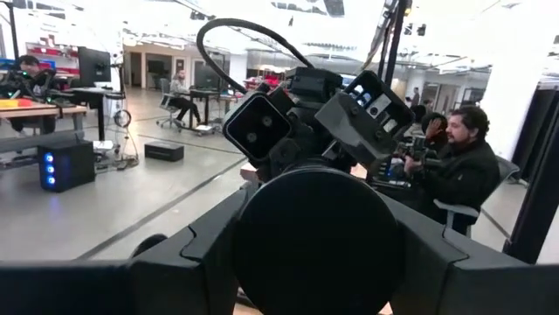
(1) I want to know how far the point at (469, 59) is from the camera.
Solution: The z-distance from the camera to the point at (469, 59) is 4.18 metres.
(2) Guess how far the point at (374, 98) is from the lens.
Solution: Seen from the camera, the point at (374, 98) lies at a depth of 0.22 metres.
(3) Of the point at (102, 27) and the point at (30, 137), which one is farther from the camera?
Solution: Comparing how far the point at (30, 137) and the point at (102, 27) are from the camera, the farther is the point at (102, 27).
